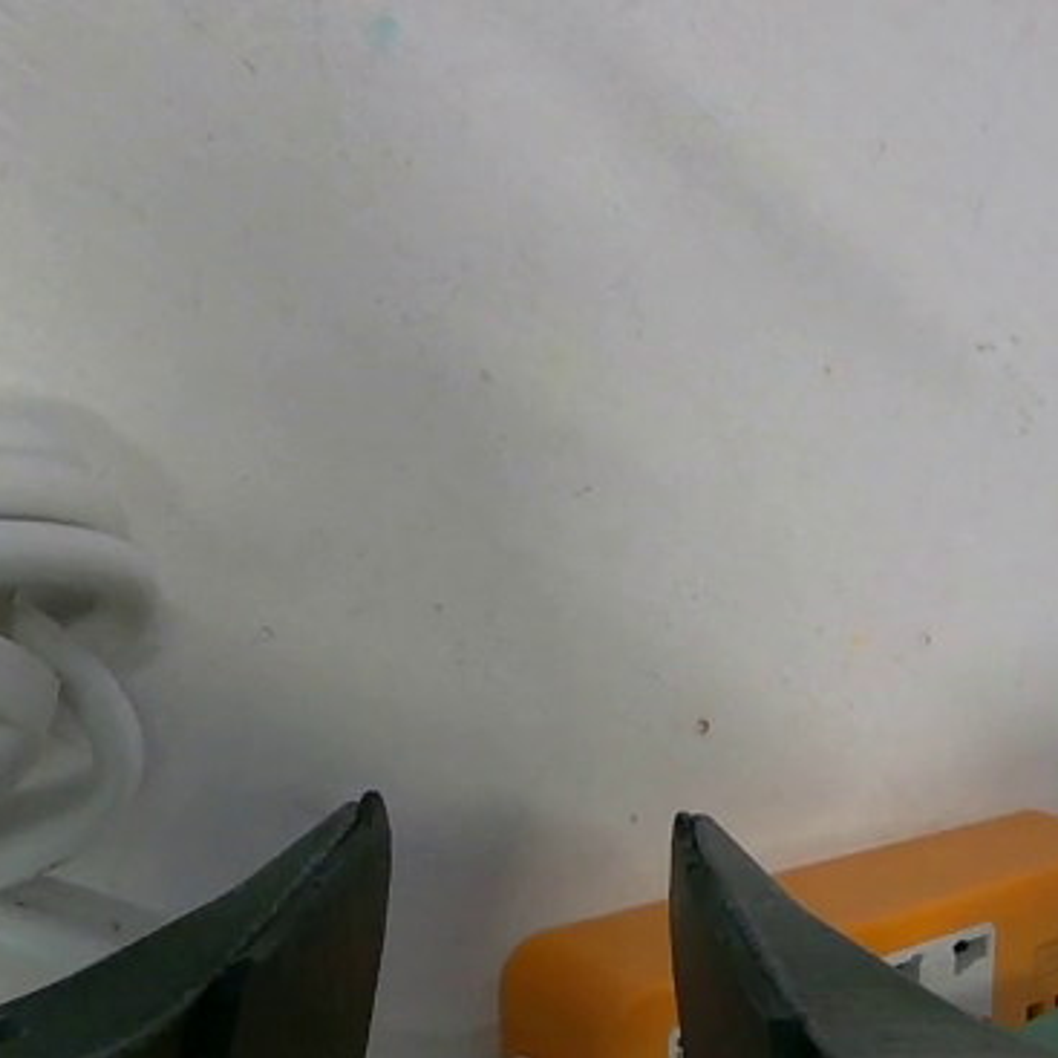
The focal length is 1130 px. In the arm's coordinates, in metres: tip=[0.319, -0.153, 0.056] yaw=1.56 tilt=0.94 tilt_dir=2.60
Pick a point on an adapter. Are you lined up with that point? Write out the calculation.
Adapter: at (1016, 915)
Where the gripper would land, going straight down: (382, 781)
Gap right in the image ≈ 0.126 m
Gap up in the image ≈ -0.034 m
Image right, in the arm's axes = (cos(yaw), sin(yaw)) = (cos(1.56), sin(1.56)) = (0.011, 1.000)
Image up, in the arm's axes = (-sin(yaw), cos(yaw)) = (-1.000, 0.011)
Move = gap right × image right + gap up × image up = 0.126 × (0.011, 1.000) + (-0.034) × (-1.000, 0.011) = (0.035, 0.126) m
Target = tip + move = (0.319, -0.153) + (0.035, 0.126) = (0.354, -0.027) m
Distance to move = √(0.035² + 0.126²) = 0.131 m
Lined up (within 0.02 m)? 0.131 ≥ 0.02, so no
